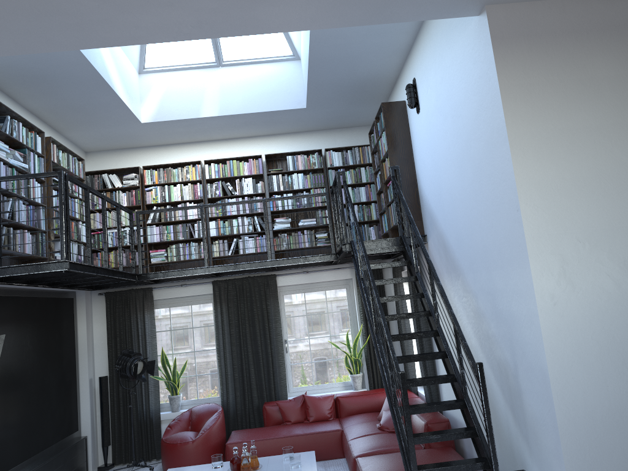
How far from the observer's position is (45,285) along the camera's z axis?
251 inches

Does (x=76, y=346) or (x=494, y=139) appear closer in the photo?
(x=494, y=139)

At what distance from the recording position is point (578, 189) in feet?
11.9

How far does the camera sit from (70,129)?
7263 millimetres

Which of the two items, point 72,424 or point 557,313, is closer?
point 557,313

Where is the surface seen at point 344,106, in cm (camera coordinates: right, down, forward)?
(42, -148, 752)

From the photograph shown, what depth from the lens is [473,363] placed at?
3.99m

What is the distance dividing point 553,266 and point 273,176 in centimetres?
508

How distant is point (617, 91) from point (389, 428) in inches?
167

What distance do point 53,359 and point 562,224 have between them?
606cm

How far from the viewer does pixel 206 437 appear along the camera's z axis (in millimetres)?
6787

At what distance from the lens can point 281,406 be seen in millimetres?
7235

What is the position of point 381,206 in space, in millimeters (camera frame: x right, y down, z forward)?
(927, -92, 7430)

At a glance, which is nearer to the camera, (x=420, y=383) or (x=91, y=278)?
(x=420, y=383)

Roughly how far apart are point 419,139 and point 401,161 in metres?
0.40

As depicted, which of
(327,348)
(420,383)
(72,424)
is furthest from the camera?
(327,348)

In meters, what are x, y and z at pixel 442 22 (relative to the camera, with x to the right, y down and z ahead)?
(1.14, -1.69, 4.80)

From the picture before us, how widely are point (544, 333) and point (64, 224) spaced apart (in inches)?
160

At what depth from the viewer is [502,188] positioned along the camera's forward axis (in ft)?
12.6

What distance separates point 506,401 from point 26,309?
17.0 ft

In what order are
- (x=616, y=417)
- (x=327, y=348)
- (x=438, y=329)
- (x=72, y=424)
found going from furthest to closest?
1. (x=327, y=348)
2. (x=72, y=424)
3. (x=438, y=329)
4. (x=616, y=417)

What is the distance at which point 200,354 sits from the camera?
26.2 ft

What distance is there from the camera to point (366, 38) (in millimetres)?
5629
